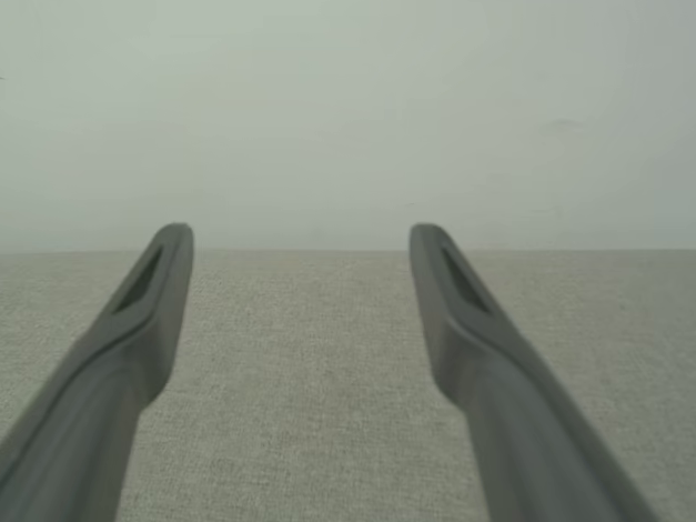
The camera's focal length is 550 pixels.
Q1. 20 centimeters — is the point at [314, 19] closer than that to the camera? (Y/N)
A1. N.

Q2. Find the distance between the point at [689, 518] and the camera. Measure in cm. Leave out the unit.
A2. 25.1

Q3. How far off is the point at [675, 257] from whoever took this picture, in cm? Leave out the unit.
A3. 47.5

